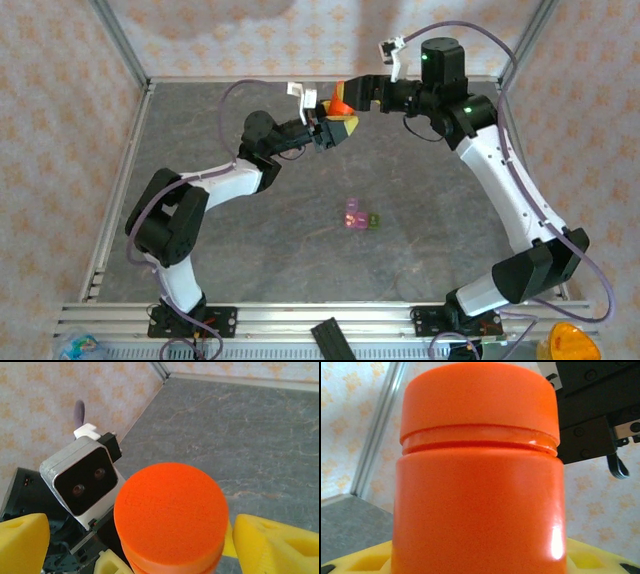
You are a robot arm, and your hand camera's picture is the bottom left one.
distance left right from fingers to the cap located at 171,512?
right 0.5 inches

